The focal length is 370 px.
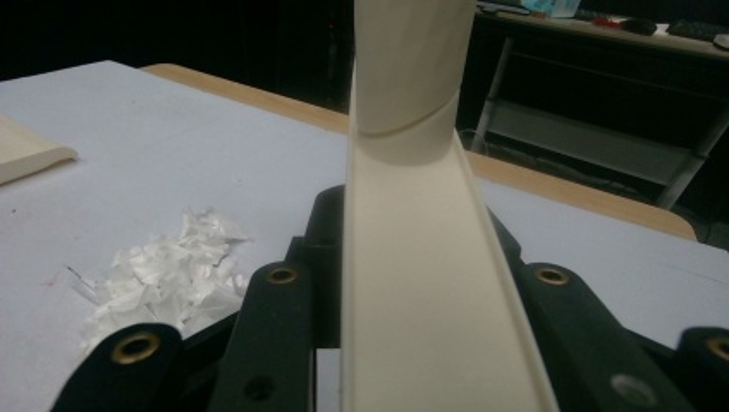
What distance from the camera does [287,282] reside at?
72 mm

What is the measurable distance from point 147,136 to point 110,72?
221 millimetres

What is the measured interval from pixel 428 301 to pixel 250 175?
0.989ft

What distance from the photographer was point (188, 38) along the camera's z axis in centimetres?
122.0

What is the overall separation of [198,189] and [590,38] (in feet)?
3.175

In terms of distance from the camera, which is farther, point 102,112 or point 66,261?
point 102,112

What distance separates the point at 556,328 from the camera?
2.36 inches

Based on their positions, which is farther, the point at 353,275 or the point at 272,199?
the point at 272,199

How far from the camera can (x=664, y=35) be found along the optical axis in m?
1.011

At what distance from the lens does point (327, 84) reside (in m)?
1.642

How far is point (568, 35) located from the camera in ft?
2.933

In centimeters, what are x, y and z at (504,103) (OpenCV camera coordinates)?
(57.3, -41.9, 150.5)

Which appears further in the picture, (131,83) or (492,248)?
(131,83)

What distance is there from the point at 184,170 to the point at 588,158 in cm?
154.1

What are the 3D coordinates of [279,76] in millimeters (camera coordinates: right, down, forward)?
(-332, -522, 1483)

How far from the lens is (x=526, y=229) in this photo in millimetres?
318

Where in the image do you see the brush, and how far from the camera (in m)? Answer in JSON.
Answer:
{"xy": [422, 284], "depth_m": 0.073}

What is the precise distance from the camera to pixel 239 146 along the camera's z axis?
388 millimetres

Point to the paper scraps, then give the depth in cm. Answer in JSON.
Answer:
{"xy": [172, 275], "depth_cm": 23.9}
